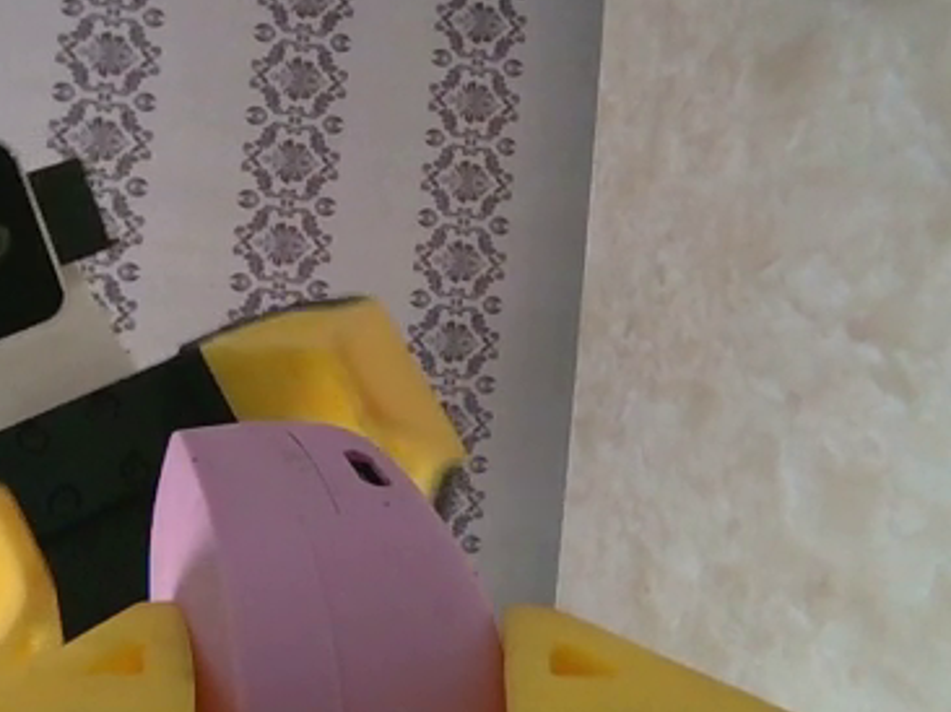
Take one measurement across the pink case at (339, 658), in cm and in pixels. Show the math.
Physical size ≈ 2.4 cm
Edge pixels: (196, 658), (500, 658)
Size in the image = 500 − 196 = 304 px
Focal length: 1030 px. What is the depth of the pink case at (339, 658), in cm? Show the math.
Distance = focal length × physical size ÷ size in the image = 1030 × 2.4 ÷ 304 = 8.1 cm
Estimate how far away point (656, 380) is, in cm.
59.9
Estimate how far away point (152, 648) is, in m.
0.08
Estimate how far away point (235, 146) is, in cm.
73.6
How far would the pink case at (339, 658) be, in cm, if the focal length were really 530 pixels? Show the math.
Distance = focal length × physical size ÷ size in the image = 530 × 2.4 ÷ 304 = 4.2 cm
